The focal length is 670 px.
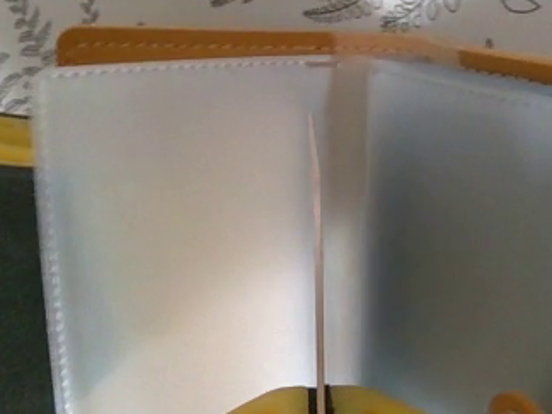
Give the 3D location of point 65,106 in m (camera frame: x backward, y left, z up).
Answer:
(-0.108, 0.034, 0.016)

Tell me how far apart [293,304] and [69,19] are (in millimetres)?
106

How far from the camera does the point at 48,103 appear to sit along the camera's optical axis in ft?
0.35

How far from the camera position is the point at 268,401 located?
8.6 cm

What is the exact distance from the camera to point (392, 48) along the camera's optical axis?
12.5 cm

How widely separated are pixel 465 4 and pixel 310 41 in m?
0.03

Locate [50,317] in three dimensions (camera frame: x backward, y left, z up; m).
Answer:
(-0.113, 0.037, -0.018)

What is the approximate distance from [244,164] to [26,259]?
0.04 meters

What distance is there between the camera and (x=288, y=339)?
0.426 ft

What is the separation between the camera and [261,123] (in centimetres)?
11.9

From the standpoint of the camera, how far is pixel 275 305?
0.13m

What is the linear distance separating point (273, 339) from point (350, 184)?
3.3cm

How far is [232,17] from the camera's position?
0.15 meters

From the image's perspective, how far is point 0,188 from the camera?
0.11m

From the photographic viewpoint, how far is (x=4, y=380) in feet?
0.37

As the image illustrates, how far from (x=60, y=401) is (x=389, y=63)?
0.08 m

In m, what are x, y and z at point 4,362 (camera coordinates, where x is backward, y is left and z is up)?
(-0.112, 0.044, -0.025)
